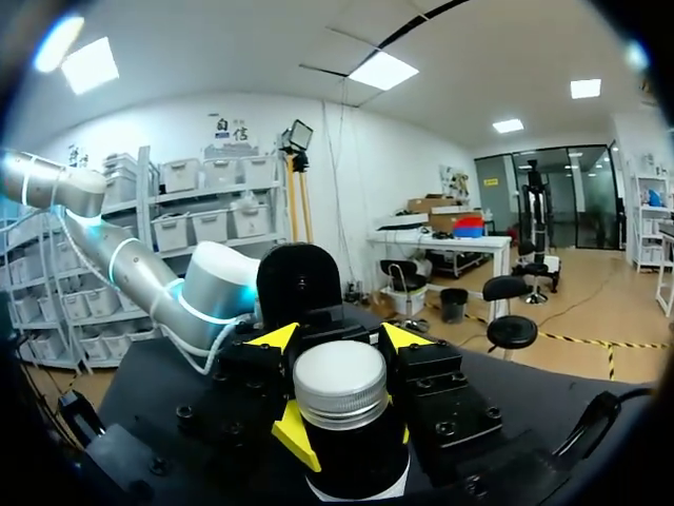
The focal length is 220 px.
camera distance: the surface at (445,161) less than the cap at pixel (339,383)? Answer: nope
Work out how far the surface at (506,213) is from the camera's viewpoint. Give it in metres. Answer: 3.80 meters
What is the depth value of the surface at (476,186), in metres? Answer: 4.12 meters
